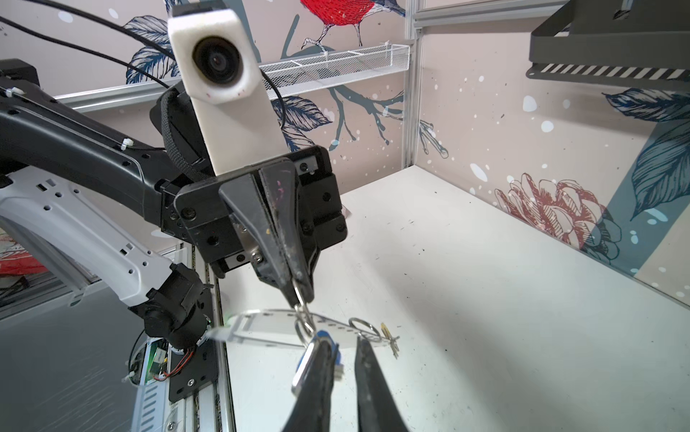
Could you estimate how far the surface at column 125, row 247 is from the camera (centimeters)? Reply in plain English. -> In this image, the depth of the surface at column 125, row 247 is roughly 33.6 centimeters.
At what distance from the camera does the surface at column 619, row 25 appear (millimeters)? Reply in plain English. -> The depth of the surface at column 619, row 25 is 361 millimeters.
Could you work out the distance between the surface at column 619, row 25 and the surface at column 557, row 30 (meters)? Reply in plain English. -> The 3D distance between the surface at column 619, row 25 and the surface at column 557, row 30 comes to 0.073 meters.
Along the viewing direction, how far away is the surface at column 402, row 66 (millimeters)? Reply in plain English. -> Along the camera's viewing axis, the surface at column 402, row 66 is 681 millimeters out.
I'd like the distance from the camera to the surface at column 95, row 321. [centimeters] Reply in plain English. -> From where the picture was taken, the surface at column 95, row 321 is about 51.1 centimeters away.
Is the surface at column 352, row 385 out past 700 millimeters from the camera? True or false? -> false
